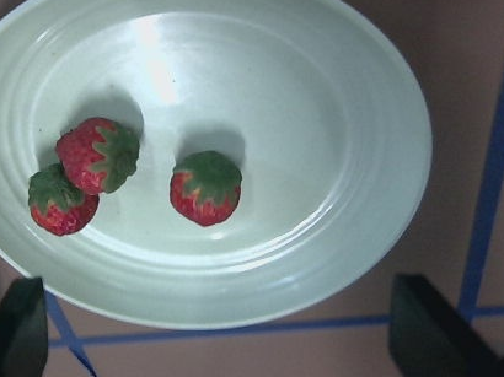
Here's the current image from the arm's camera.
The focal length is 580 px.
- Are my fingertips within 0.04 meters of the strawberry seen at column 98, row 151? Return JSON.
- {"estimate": false}
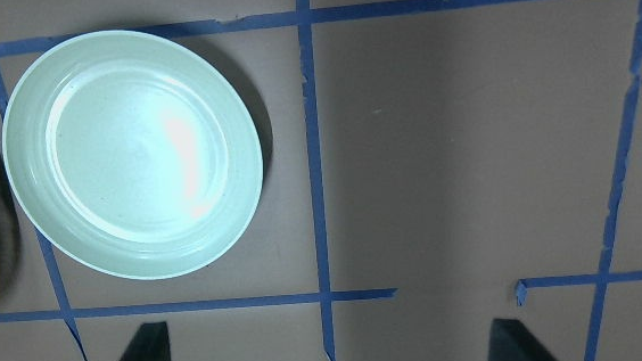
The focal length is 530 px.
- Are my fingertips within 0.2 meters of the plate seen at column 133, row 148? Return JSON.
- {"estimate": false}
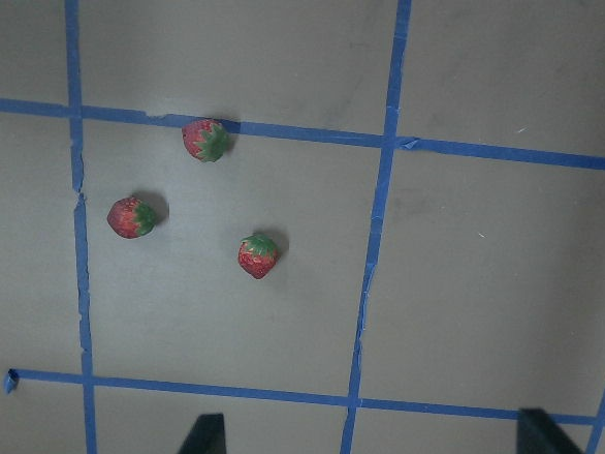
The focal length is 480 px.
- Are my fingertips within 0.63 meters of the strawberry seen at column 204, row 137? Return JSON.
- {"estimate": true}
